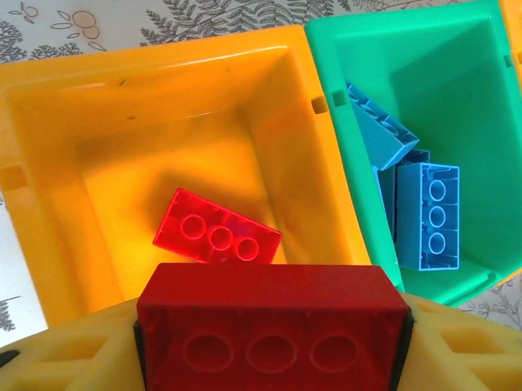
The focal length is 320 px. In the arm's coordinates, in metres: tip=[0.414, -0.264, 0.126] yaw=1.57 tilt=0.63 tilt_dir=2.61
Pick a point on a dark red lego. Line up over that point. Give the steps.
Dark red lego: at (271, 301)
Spot straight below the gripper: (269, 312)
Gap right in the image ≈ -0.006 m
Gap up in the image ≈ 0.009 m
Image right, in the arm's axes = (cos(yaw), sin(yaw)) = (cos(1.57), sin(1.57)) = (0.001, 1.000)
Image up, in the arm's axes = (-sin(yaw), cos(yaw)) = (-1.000, 0.001)
Move = gap right · image right + gap up · image up = -0.006 · (0.001, 1.000) + 0.009 · (-1.000, 0.001) = (-0.009, -0.006) m
New position = tip + move = (0.414, -0.264) + (-0.009, -0.006) = (0.405, -0.270) m
Length of the move = √((-0.009)² + (-0.006)²) = 0.011 m
Lined up to begin with (within 0.02 m)? 0.011 < 0.02, so yes
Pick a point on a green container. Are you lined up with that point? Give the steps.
Green container: at (359, 66)
Spot straight below the gripper: (269, 312)
Gap right in the image ≈ 0.082 m
Gap up in the image ≈ 0.117 m
Image right, in the arm's axes = (cos(yaw), sin(yaw)) = (cos(1.57), sin(1.57)) = (0.001, 1.000)
Image up, in the arm's axes = (-sin(yaw), cos(yaw)) = (-1.000, 0.001)
Move = gap right · image right + gap up · image up = 0.082 · (0.001, 1.000) + 0.117 · (-1.000, 0.001) = (-0.117, 0.082) m
New position = tip + move = (0.414, -0.264) + (-0.117, 0.082) = (0.297, -0.182) m
Length of the move = √((-0.117)² + 0.082²) = 0.143 m
Lined up (within 0.02 m)? 0.143 ≥ 0.02, so no
